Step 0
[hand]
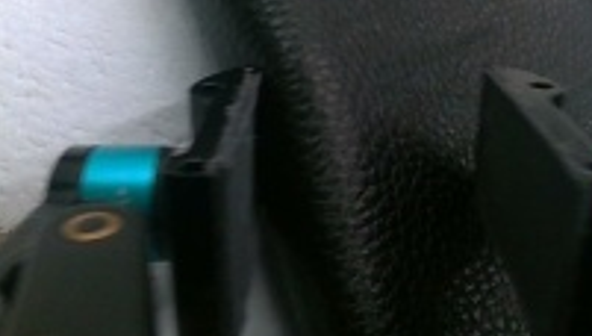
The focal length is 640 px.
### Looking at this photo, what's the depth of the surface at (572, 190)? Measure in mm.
The camera sees the surface at (572, 190) at a depth of 73 millimeters.

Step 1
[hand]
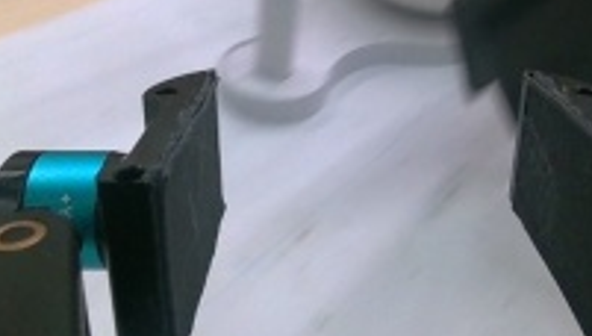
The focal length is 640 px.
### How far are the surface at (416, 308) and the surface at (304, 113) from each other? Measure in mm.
The real-world distance between the surface at (416, 308) and the surface at (304, 113) is approximately 118 millimeters.

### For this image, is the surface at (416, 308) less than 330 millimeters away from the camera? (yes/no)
yes

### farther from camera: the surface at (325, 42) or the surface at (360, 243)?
Between the surface at (325, 42) and the surface at (360, 243), the more distant from the lens is the surface at (325, 42).

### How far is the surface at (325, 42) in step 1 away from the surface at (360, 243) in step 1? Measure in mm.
Between the surface at (325, 42) in step 1 and the surface at (360, 243) in step 1, the distance is 132 millimeters.

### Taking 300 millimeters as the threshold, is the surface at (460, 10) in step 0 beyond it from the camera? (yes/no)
no

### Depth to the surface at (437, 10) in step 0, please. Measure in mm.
Seen from the camera, the surface at (437, 10) in step 0 lies at a depth of 121 millimeters.

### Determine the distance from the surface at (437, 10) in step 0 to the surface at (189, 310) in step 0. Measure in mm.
The 3D distance between the surface at (437, 10) in step 0 and the surface at (189, 310) in step 0 comes to 75 millimeters.

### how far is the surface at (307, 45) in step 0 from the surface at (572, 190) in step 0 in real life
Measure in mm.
Measured point to point, the surface at (572, 190) in step 0 and the surface at (307, 45) in step 0 are 46 millimeters apart.

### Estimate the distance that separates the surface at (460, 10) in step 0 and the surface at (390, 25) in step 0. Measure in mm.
As the crow flies, the surface at (460, 10) in step 0 to the surface at (390, 25) in step 0 is 21 millimeters.

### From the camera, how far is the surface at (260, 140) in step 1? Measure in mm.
The camera is separated from the surface at (260, 140) in step 1 by 312 millimeters.

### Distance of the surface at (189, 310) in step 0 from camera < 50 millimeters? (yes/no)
no

